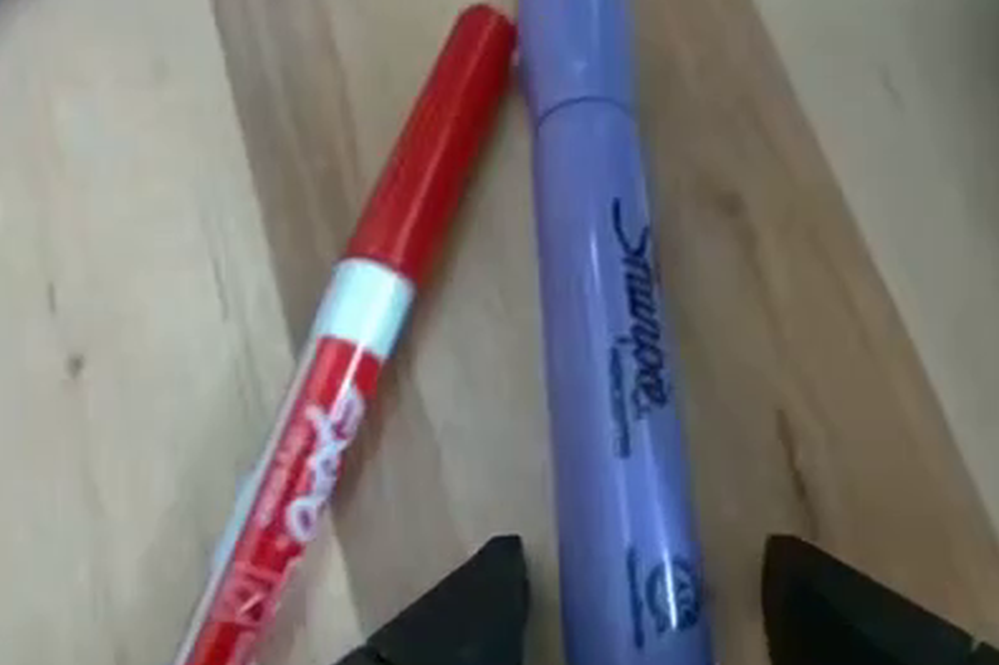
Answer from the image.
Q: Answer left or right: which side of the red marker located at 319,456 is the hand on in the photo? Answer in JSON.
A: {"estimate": "right"}
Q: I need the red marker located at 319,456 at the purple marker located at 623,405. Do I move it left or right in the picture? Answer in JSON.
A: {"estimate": "right"}
